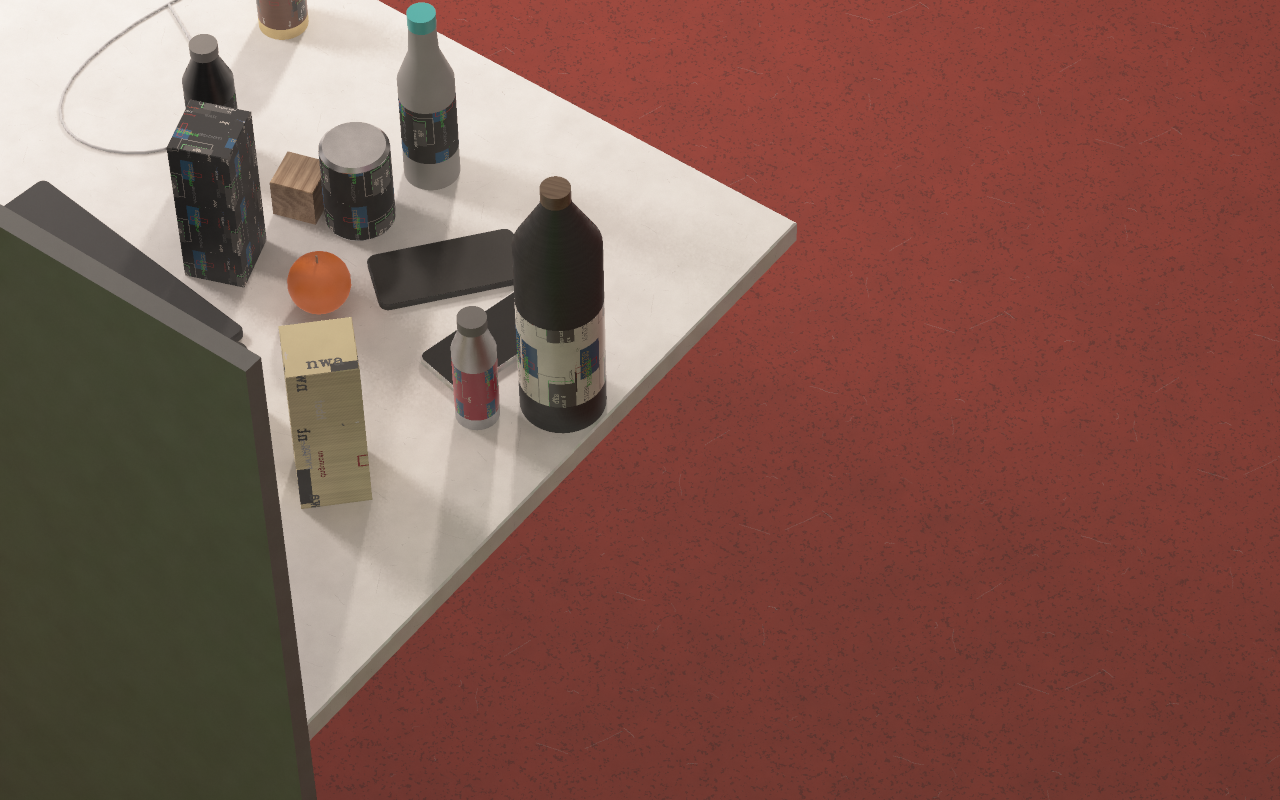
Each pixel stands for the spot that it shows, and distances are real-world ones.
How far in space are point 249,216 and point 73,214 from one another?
212mm

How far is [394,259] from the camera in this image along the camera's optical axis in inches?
160.19

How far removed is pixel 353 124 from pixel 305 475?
1.393 feet

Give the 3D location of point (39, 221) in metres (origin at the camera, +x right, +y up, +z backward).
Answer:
(-0.628, 0.187, -4.103)

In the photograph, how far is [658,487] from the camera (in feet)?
15.276

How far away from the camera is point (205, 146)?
154.36 inches

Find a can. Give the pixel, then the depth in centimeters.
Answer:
(357, 181), 402.3 centimeters

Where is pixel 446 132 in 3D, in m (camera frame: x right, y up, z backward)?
(-0.201, 0.278, -4.087)

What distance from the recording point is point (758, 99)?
5.071 metres

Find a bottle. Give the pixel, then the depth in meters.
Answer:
(559, 313), 3.788 meters

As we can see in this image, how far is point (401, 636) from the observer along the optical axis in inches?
148.86

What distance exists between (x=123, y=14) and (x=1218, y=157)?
147.5 centimetres

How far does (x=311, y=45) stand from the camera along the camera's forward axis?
428.5 cm

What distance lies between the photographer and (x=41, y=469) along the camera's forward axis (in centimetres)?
363.3

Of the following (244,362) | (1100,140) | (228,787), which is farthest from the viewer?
(1100,140)

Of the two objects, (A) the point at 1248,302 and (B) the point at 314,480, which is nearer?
(B) the point at 314,480

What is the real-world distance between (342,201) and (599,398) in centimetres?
36.0

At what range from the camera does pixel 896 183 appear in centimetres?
497.2

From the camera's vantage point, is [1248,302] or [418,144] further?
[1248,302]
